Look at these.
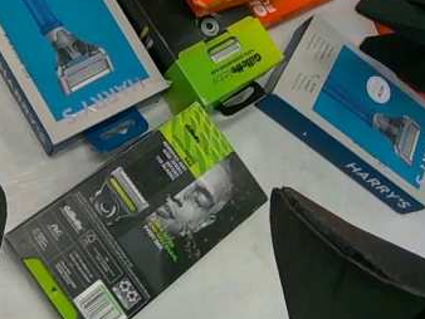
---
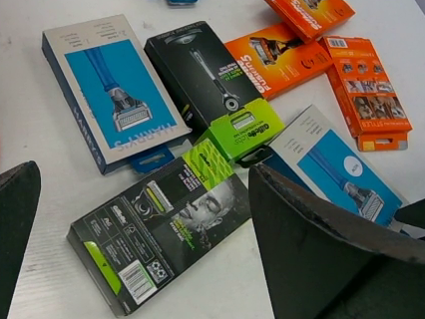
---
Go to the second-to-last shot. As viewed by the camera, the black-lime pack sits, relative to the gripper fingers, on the left.
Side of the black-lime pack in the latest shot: left.
